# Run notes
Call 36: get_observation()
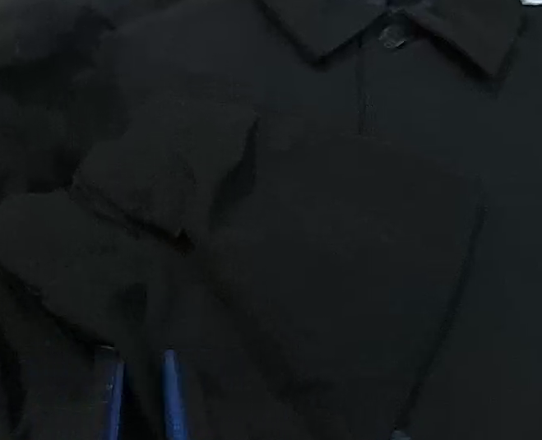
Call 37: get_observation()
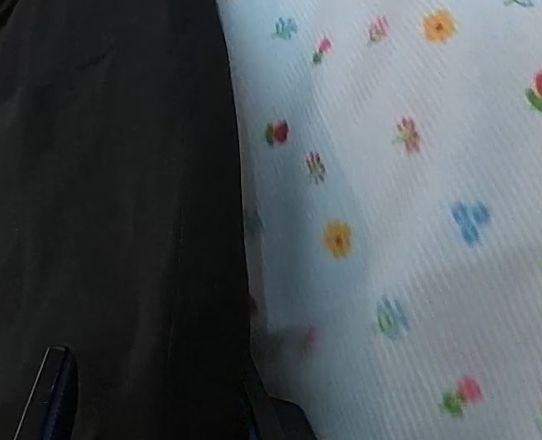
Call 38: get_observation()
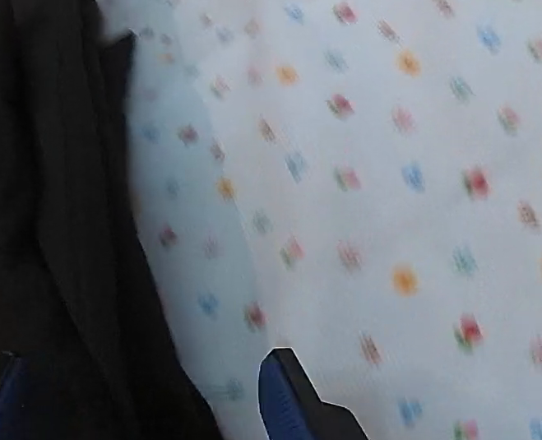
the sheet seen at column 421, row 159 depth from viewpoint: 162 millimeters
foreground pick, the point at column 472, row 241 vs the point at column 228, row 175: The point at column 472, row 241
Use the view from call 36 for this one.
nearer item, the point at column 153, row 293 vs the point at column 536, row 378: The point at column 153, row 293
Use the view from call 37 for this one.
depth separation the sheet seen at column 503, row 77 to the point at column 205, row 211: 29 millimeters
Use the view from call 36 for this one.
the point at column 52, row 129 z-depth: 174 millimeters
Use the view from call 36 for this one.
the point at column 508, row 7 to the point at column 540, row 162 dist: 146 millimeters
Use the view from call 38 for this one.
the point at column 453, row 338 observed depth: 139 millimeters
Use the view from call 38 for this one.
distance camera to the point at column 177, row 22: 249 millimeters
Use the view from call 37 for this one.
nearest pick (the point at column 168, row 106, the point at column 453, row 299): The point at column 453, row 299
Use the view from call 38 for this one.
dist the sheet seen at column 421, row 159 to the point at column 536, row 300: 58 millimeters
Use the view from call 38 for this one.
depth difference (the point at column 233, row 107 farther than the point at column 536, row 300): 77 millimeters
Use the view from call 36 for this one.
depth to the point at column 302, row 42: 272 millimeters
